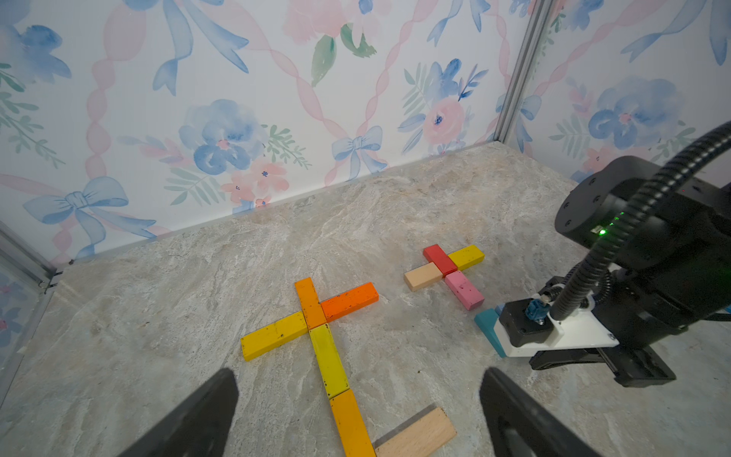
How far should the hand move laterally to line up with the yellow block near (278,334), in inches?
4.6 inches to the left

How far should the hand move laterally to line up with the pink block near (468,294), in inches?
6.7 inches to the right

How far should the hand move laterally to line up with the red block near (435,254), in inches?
5.4 inches to the right

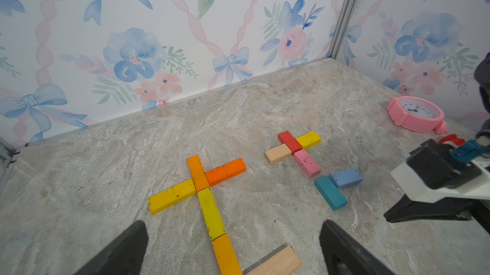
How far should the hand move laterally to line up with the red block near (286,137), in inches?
5.2 inches to the right

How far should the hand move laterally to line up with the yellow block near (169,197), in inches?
5.1 inches to the left

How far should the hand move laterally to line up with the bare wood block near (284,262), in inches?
3.0 inches to the right

